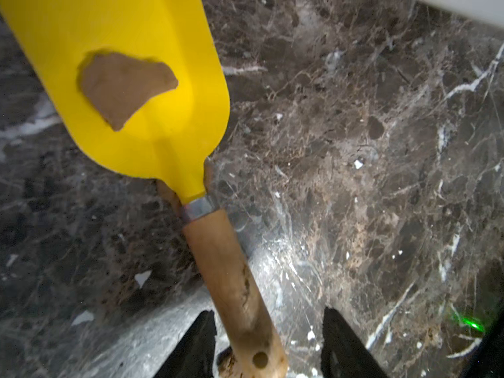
Question: Please say if the wooden handle is on the left or right of the tool.
1: right
2: left
Answer: 2

Question: Please say if the yellow blade is on the left or right of the tool.
1: left
2: right
Answer: 1

Question: How far is it, along the gripper's heading, from the fingertips to the wooden handle, in metres?
Answer: 0.011 metres

Question: Looking down the gripper's axis, how far ahead of the tips is the yellow blade?
1: 0.107 metres
2: 0.053 metres
Answer: 2

Question: Camera frame question: should the TCP go up or down to point at the yellow blade?
1: up
2: down
Answer: 1

Question: To have my jaws aim straight at the wooden handle, which way in my camera view: up or down?
1: up
2: down
Answer: 1

